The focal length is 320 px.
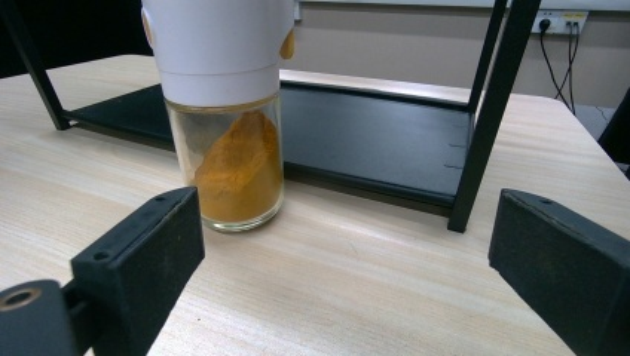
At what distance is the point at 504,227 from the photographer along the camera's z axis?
0.093 metres

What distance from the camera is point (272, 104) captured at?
232mm

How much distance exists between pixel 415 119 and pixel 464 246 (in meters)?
0.227

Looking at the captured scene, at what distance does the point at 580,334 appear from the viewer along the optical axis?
0.231 feet

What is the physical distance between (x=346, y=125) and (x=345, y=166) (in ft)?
0.364

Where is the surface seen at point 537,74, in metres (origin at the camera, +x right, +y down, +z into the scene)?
(0.922, -0.428, 1.329)

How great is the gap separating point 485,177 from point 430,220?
113 millimetres

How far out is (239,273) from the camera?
226mm

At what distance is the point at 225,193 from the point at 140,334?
0.179 metres

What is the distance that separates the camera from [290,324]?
19.3cm

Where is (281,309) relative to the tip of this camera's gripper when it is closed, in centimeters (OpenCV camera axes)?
(-2.9, 7.6, 8.9)

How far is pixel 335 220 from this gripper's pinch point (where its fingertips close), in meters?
0.169

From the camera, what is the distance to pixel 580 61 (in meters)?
1.251

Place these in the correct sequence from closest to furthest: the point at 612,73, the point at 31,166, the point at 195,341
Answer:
1. the point at 195,341
2. the point at 31,166
3. the point at 612,73

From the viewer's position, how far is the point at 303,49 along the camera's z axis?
1643 mm

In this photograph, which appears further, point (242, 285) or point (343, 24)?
point (343, 24)

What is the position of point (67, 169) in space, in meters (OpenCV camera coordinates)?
(-0.267, -0.009, 0.347)

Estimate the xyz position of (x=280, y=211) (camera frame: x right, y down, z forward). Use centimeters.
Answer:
(-3.1, 3.0, 28.8)

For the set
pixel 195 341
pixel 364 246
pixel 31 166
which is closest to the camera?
pixel 195 341

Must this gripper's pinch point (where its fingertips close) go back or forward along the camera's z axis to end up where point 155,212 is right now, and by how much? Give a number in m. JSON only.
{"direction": "back", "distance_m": 0.036}

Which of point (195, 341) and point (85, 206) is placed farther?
point (85, 206)

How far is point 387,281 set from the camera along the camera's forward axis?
222 millimetres

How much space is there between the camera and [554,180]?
34.2 cm

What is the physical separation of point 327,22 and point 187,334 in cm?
158.6

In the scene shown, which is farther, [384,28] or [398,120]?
[384,28]

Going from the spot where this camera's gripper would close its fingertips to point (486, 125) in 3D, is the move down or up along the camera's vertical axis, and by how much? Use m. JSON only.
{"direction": "up", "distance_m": 0.043}

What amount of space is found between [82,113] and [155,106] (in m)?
0.091
